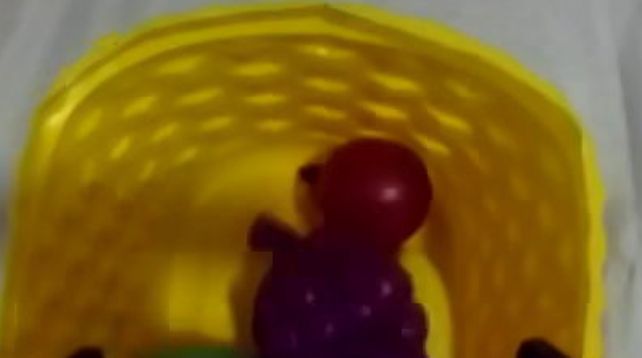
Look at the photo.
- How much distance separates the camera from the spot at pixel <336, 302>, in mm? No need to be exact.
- 236 mm from the camera.
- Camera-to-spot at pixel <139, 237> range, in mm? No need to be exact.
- About 273 mm.
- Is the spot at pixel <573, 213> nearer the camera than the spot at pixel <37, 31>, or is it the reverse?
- The nearer one is the spot at pixel <573, 213>.
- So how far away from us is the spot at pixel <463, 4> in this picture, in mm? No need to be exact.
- Maybe 336 mm.
